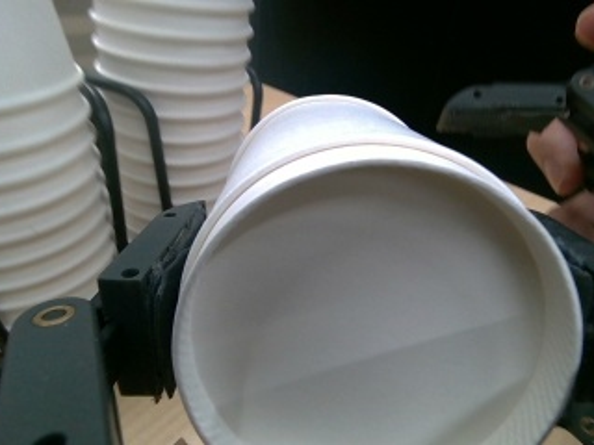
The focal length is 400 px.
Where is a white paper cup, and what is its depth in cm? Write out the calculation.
Position in the image: (379, 293)
Endpoints: (184, 270), (568, 270)
Size in the image = 568 - 184 = 384 px
Real size ~ 6.5 cm
Distance from the camera = focal length * real size / size in the image = 400 * 6.5 / 384 = 6.8 cm
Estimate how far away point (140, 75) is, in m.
0.207
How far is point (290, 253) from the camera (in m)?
0.069
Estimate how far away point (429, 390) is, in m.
0.075
